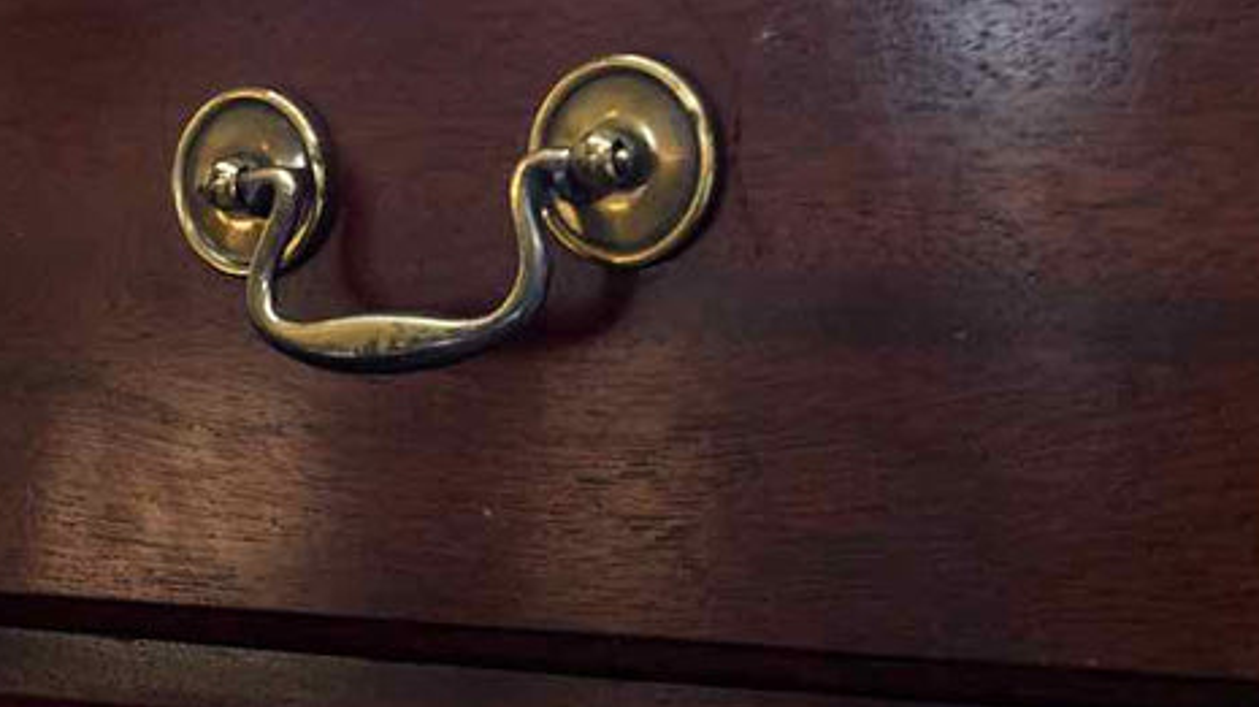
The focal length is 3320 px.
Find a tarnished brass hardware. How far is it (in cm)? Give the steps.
Location: (561, 188)
Edges: (188, 237), (713, 166)
Size in pixels = sqrt((713 - 188)^2 + (237 - 166)^2) = 530 px
Physical size ≈ 10.0 cm
Depth = focal length * physical size / size in pixels = 3320 * 10.0 / 530 = 62.6 cm
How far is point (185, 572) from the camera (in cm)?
68.0
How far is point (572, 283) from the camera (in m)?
0.632
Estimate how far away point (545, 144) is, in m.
0.632
